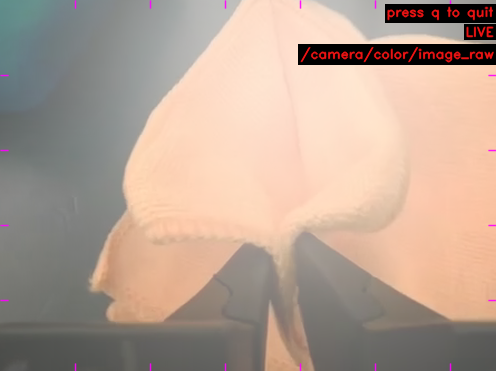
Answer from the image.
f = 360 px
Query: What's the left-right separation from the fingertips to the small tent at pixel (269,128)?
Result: 3 mm left
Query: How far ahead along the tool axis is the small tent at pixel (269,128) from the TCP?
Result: 32 mm
